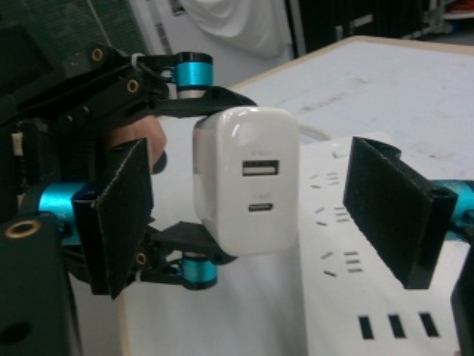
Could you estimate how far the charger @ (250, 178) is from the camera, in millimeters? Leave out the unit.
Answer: 101
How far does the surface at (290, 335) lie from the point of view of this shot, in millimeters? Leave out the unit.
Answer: 196
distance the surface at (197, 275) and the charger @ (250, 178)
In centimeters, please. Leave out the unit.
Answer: 5.2
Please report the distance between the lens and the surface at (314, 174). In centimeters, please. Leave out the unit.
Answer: 27.1
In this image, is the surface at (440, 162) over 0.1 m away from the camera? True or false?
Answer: True
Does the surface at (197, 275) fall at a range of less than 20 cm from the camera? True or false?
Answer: True
